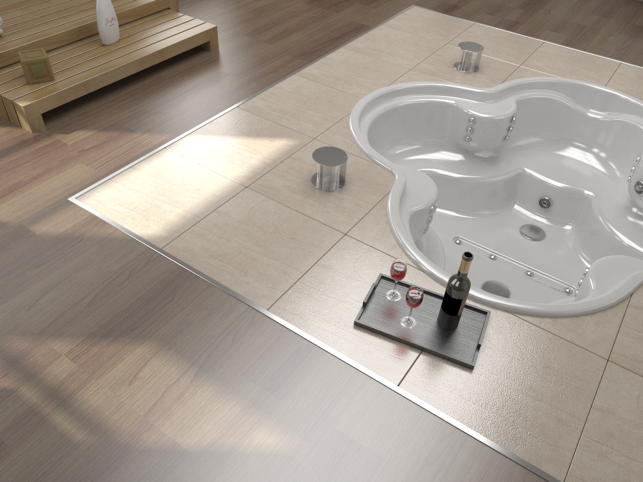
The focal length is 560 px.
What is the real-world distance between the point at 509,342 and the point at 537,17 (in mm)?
3175

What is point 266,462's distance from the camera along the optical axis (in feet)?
4.83

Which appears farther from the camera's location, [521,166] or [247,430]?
[521,166]

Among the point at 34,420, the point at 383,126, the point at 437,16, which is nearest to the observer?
the point at 34,420

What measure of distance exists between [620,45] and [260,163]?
279 cm

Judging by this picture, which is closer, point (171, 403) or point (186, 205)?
point (171, 403)

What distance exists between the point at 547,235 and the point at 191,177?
2.06 metres

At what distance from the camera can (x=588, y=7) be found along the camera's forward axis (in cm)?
431

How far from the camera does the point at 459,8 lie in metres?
4.16

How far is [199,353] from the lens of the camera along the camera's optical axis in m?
1.72

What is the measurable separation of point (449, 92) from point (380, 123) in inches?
17.8

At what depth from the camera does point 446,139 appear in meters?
3.30

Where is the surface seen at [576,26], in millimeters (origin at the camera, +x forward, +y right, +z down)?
(3993, 1826, -1538)

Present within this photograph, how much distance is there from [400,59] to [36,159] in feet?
7.01

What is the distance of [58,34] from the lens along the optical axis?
2.94 meters

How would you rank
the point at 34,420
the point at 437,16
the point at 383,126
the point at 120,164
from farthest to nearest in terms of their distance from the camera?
the point at 437,16
the point at 383,126
the point at 120,164
the point at 34,420

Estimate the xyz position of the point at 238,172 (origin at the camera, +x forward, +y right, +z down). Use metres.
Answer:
(2.45, -0.37, -0.30)

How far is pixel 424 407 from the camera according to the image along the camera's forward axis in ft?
5.30

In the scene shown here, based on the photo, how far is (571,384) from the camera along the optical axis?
5.59 feet

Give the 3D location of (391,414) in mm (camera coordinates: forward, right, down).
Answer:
(1597, 201, 498)

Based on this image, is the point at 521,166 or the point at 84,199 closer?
the point at 84,199

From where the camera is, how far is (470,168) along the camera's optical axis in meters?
3.27

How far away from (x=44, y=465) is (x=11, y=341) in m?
0.46
